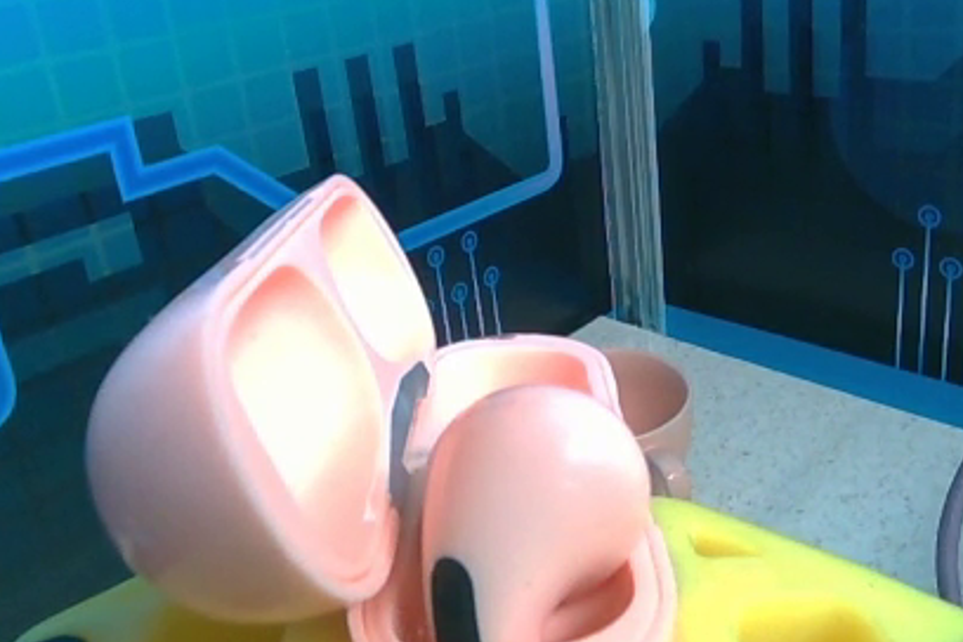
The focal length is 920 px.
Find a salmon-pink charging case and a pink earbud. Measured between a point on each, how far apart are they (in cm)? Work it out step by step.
Salmon-pink charging case: at (241, 459), depth: about 4.7 cm
Pink earbud: at (536, 487), depth: about 5.8 cm
Offset in the image plane: about 1.6 cm
Depth offset = 5.8 - 4.7 = 1.1 cm
Distance = sqrt(offset in the image plane^2 + depth offset^2) = sqrt(1.6^2 + 1.1^2) = 1.9 cm
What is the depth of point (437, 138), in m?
0.717
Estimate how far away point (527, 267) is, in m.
0.814
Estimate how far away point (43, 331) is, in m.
0.527
